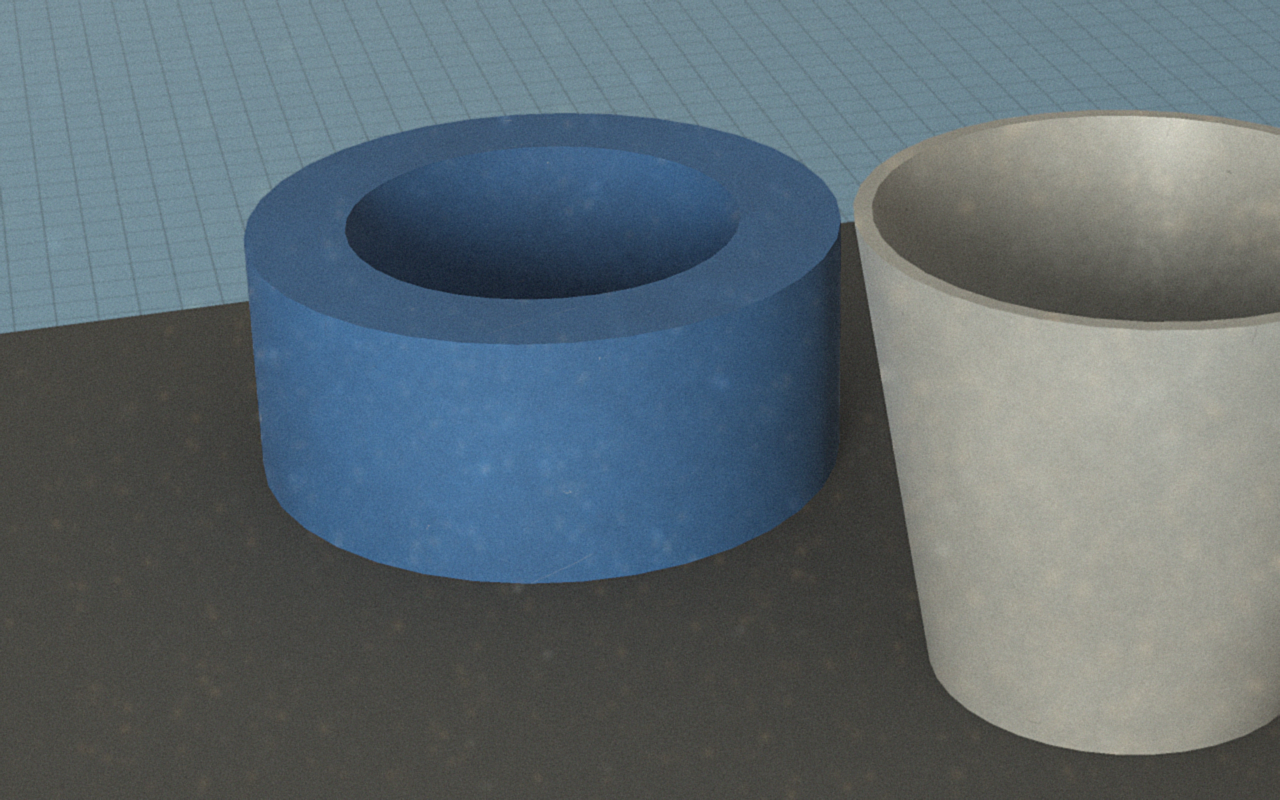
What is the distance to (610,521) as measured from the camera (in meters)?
0.54

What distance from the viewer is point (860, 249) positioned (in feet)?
1.56

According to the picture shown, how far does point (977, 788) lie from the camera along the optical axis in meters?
0.48

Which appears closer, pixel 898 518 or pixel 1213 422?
pixel 1213 422

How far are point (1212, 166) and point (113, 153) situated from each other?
2100 mm

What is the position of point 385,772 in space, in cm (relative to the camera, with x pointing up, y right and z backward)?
(-6.1, -4.2, -48.5)

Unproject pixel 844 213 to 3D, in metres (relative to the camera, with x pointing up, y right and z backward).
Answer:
(0.150, 0.164, -2.377)

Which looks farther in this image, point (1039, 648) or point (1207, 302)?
point (1207, 302)

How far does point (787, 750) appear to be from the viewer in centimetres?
48.8

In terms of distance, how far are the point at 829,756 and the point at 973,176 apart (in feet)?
0.34

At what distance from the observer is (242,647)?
0.52m

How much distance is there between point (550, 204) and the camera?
1.999 feet

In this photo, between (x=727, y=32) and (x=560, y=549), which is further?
(x=727, y=32)

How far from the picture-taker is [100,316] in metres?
2.23

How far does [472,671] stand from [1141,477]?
12.7 centimetres

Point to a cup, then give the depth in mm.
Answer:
(1085, 430), 449 mm

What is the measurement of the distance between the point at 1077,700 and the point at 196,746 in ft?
0.48

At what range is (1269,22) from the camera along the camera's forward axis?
2768mm
